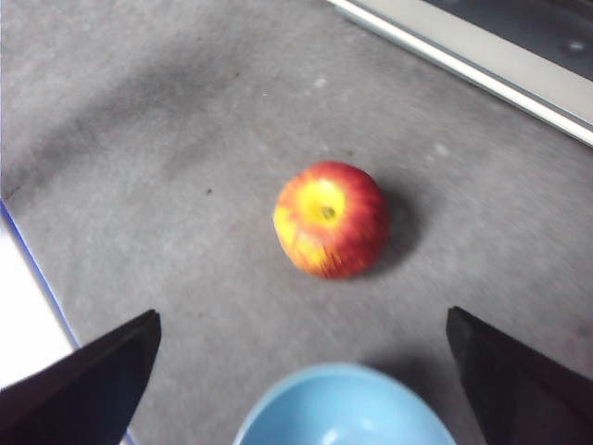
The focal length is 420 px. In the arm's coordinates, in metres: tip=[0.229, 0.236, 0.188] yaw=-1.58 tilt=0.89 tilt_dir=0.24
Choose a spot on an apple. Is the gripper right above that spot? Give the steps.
Apple: pixel (332, 219)
Where the gripper would land: (364, 373)
Gap right in the picture ≈ -0.013 m
Gap up in the picture ≈ 0.085 m
Picture right, in the arm's axes = (cos(yaw), sin(yaw)) = (cos(-1.58), sin(-1.58)) = (-0.009, -1.000)
Picture up, in the arm's axes = (-sin(yaw), cos(yaw)) = (1.000, -0.009)
Move = gap right * picture right + gap up * picture up = -0.013 * (-0.009, -1.000) + 0.085 * (1.000, -0.009) = (0.085, 0.012) m
Target = tip + move = (0.229, 0.236) + (0.085, 0.012) = (0.314, 0.248) m
Distance to move = sqrt(0.085^2 + 0.012^2) = 0.086 m
Lined up (within 0.02 m)? 0.086 >= 0.02, so no
